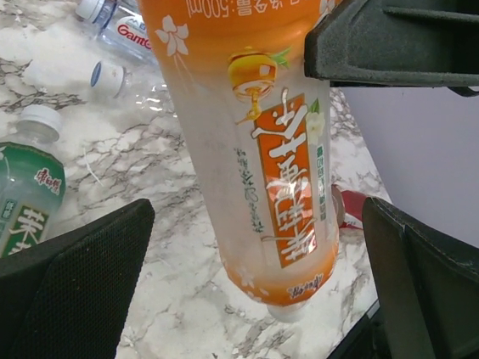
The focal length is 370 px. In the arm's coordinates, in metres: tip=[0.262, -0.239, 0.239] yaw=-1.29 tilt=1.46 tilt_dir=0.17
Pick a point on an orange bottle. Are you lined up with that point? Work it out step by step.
Orange bottle: pixel (234, 4)
Spot straight below the gripper: (256, 205)
Offset right in the picture ≈ -0.055 m
Offset up in the picture ≈ 0.023 m
Picture right, in the arm's axes = (cos(yaw), sin(yaw)) = (cos(-1.29), sin(-1.29)) = (0.277, -0.961)
Picture up, in the arm's axes = (-sin(yaw), cos(yaw)) = (0.961, 0.277)
Move = offset right × picture right + offset up × picture up = -0.055 × (0.277, -0.961) + 0.023 × (0.961, 0.277) = (0.007, 0.059) m
Target = tip + move = (0.262, -0.239) + (0.007, 0.059) = (0.269, -0.180) m
Distance to move = √(0.007² + 0.059²) = 0.059 m
Lined up (within 0.02 m)? 0.059 ≥ 0.02, so no
